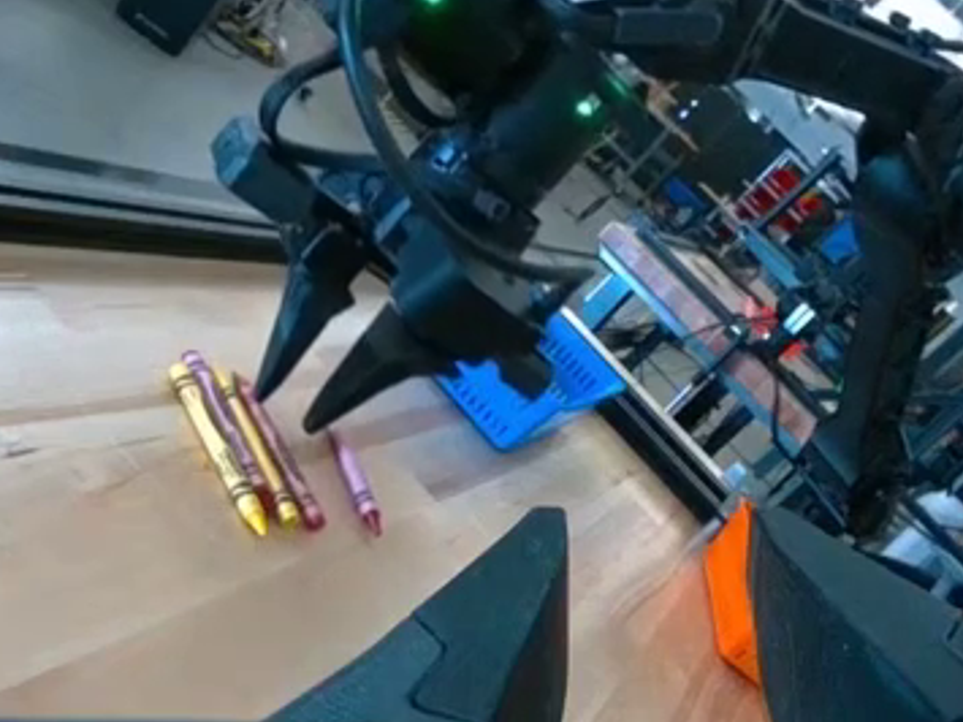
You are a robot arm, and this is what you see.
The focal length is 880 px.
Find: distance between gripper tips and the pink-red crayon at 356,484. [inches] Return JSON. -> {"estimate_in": 13.2}
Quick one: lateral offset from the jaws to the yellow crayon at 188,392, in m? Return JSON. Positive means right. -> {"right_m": -0.184}
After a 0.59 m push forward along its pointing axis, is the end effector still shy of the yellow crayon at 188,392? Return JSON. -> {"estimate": false}
